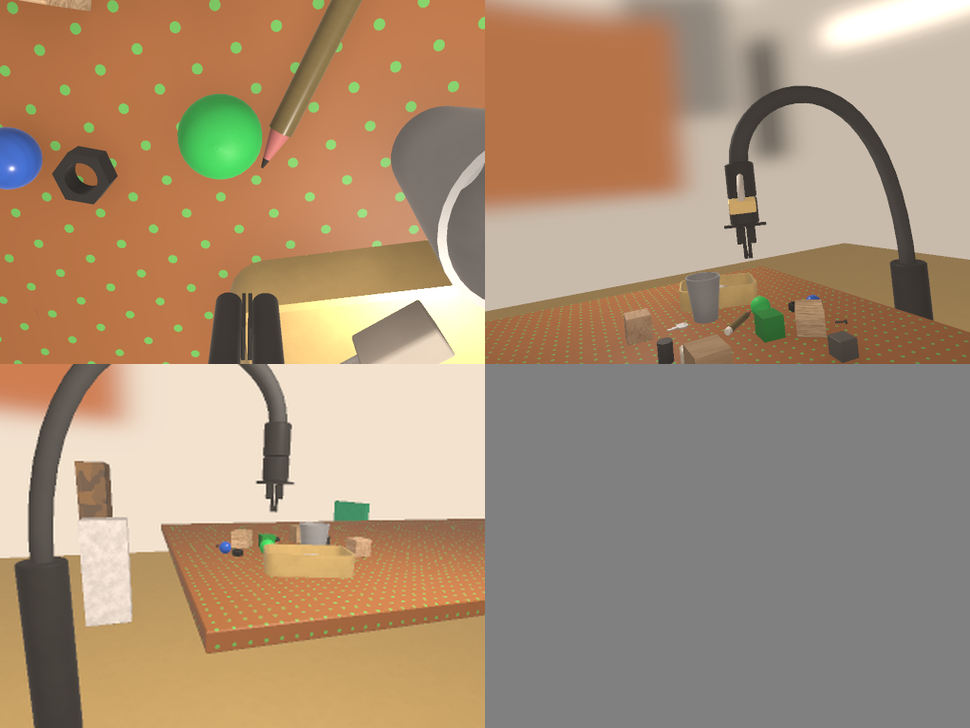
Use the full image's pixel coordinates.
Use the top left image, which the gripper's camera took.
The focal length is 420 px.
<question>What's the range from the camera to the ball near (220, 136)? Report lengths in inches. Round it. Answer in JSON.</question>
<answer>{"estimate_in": 7}</answer>
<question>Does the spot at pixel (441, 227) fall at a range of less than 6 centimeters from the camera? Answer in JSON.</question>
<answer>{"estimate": false}</answer>
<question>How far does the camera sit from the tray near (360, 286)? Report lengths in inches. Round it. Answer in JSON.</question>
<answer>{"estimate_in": 8}</answer>
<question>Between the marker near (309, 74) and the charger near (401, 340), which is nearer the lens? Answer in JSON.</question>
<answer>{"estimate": "marker"}</answer>
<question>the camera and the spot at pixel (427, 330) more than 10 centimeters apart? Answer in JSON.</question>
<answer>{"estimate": true}</answer>
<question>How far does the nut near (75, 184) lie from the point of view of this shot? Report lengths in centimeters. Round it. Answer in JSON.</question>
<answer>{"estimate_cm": 22}</answer>
